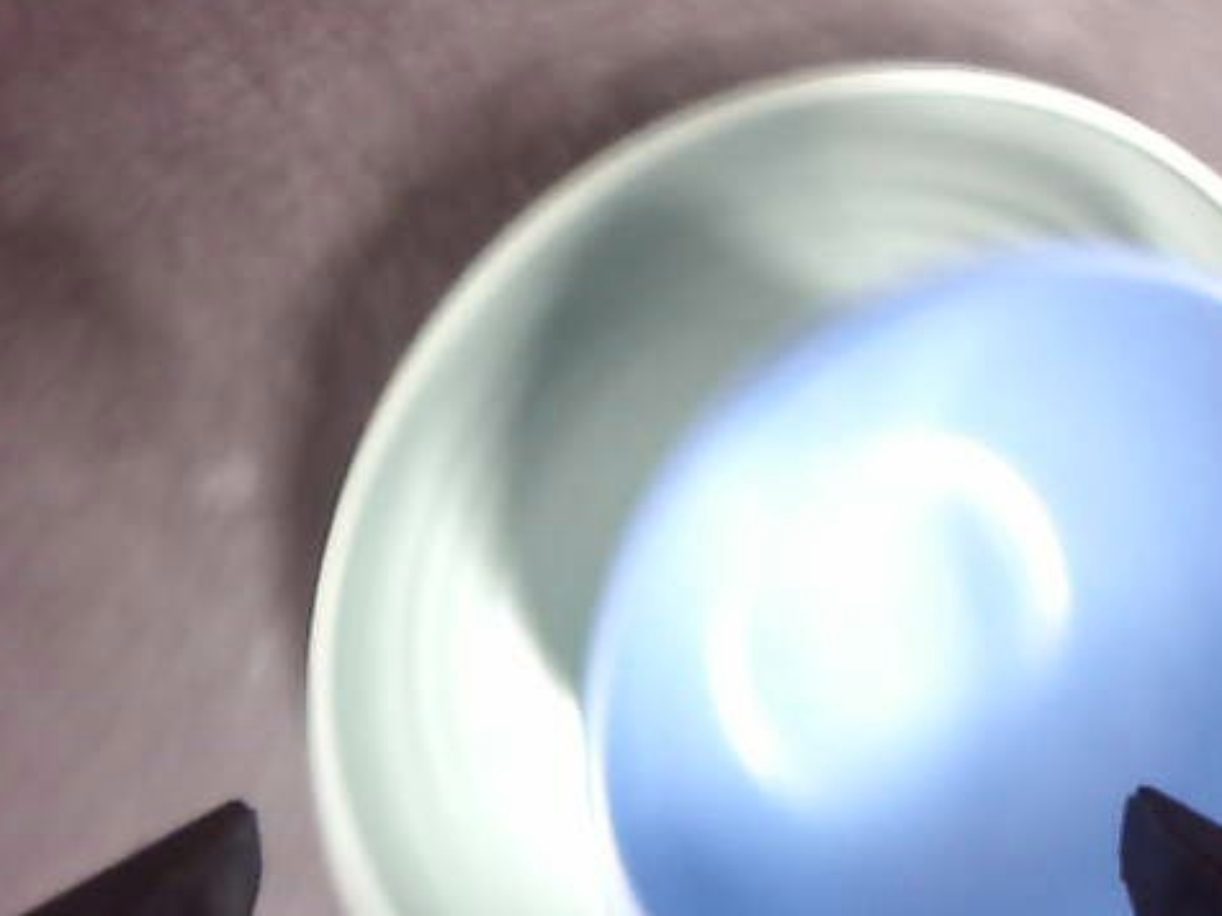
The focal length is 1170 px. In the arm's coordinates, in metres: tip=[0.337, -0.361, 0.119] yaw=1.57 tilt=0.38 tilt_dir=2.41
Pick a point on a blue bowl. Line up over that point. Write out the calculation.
Blue bowl: at (1050, 539)
Where the gripper would land: (607, 713)
Error right in the picture ≈ 0.090 m
Error up in the picture ≈ 0.022 m
Picture right, in the arm's axes = (cos(yaw), sin(yaw)) = (cos(1.57), sin(1.57)) = (0.001, 1.000)
Picture up, in the arm's axes = (-sin(yaw), cos(yaw)) = (-1.000, 0.001)
Move = error right * picture right + error up * picture up = 0.090 * (0.001, 1.000) + 0.022 * (-1.000, 0.001) = (-0.022, 0.090) m
Goal = tip + move = (0.337, -0.361) + (-0.022, 0.090) = (0.315, -0.271) m
Distance to move = sqrt((-0.022)^2 + 0.090^2) = 0.093 m
Already lined up (within 0.02 m)? 0.093 >= 0.02, so no
